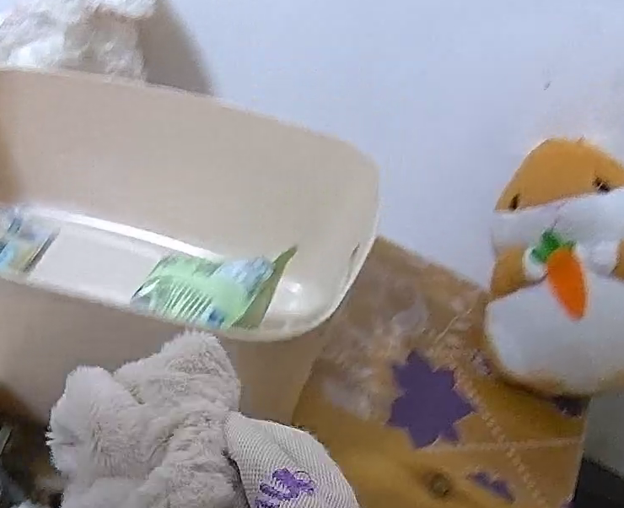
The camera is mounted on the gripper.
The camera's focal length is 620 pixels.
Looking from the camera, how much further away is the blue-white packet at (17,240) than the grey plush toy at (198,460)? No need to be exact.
32 cm
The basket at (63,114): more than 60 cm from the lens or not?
no
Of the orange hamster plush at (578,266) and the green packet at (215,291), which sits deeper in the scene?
the orange hamster plush
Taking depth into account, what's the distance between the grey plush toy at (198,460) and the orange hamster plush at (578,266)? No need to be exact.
34 cm
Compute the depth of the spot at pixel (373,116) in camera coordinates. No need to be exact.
50 cm
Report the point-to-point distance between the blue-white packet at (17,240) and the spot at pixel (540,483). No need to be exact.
40 cm
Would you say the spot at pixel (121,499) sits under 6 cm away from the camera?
no
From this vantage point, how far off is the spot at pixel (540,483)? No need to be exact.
37 cm
